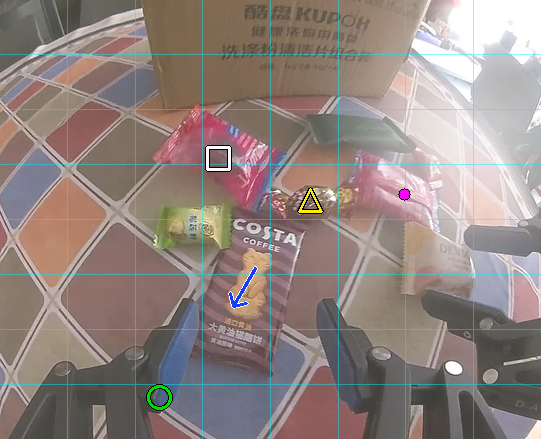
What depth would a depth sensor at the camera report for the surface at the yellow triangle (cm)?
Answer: 14.9
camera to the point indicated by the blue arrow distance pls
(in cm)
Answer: 12.3
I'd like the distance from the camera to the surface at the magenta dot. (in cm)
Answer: 16.2
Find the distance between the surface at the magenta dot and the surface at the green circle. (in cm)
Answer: 17.6
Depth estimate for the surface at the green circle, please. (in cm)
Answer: 5.7
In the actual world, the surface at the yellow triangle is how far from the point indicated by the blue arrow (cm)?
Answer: 7.4
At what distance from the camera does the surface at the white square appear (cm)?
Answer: 14.8
